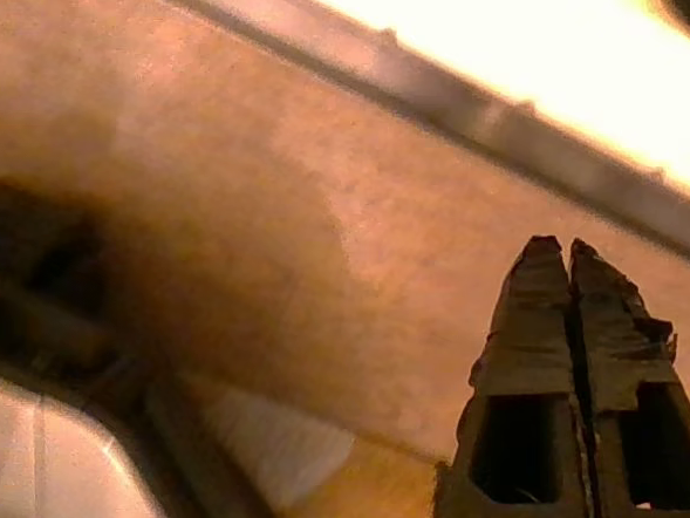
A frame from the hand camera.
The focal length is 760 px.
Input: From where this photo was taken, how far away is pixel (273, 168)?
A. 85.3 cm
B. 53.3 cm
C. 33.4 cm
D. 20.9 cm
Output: B. 53.3 cm
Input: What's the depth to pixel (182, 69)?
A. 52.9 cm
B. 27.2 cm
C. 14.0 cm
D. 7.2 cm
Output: A. 52.9 cm
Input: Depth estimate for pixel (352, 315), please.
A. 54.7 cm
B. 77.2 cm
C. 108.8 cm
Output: A. 54.7 cm
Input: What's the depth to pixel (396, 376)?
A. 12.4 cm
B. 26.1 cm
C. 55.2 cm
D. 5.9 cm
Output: C. 55.2 cm
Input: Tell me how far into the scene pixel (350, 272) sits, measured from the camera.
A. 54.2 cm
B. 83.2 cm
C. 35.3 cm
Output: A. 54.2 cm
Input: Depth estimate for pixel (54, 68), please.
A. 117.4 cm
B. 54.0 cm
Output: B. 54.0 cm
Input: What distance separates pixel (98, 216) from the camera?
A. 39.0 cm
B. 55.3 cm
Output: B. 55.3 cm
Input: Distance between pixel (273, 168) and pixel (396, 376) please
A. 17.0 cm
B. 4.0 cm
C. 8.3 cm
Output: A. 17.0 cm
